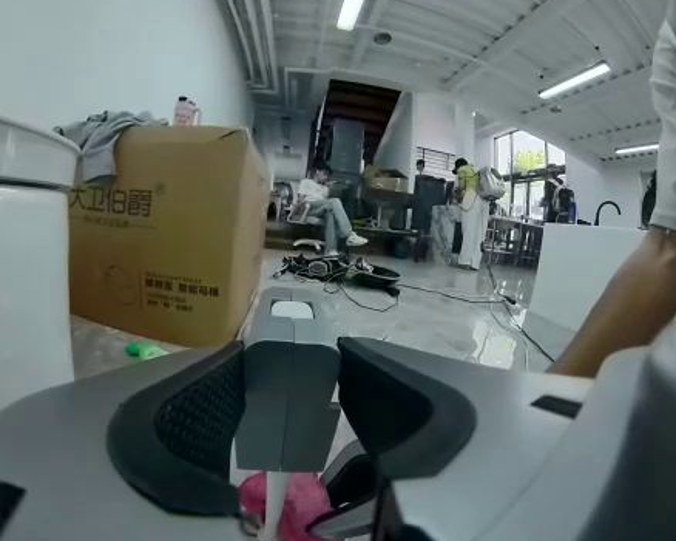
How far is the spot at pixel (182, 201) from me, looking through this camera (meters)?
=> 0.509 meters
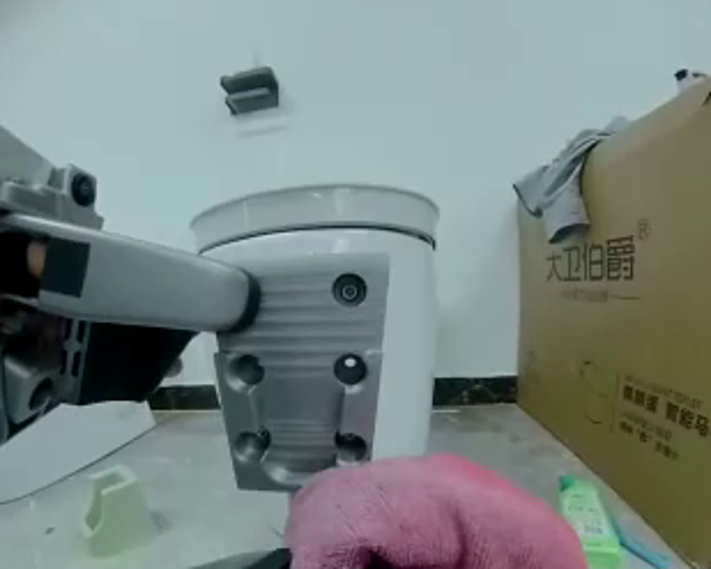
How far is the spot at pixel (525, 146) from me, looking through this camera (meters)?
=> 1.088 meters
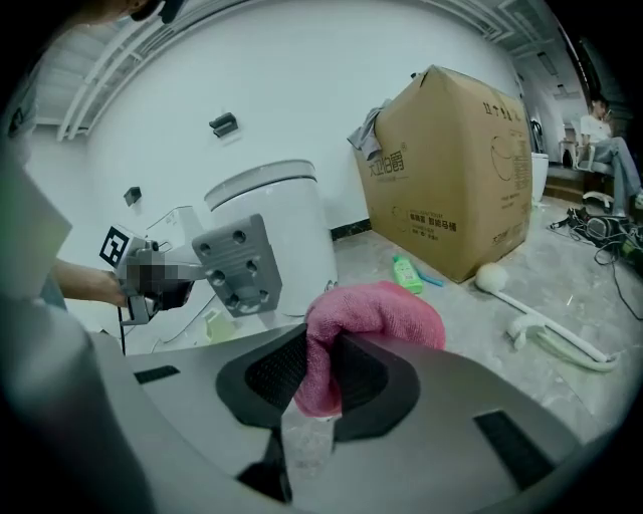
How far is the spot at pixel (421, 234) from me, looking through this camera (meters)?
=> 0.553 meters
